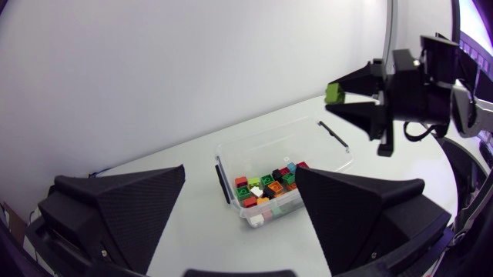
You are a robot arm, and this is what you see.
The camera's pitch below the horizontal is 42°.
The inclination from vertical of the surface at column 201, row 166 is 90°.
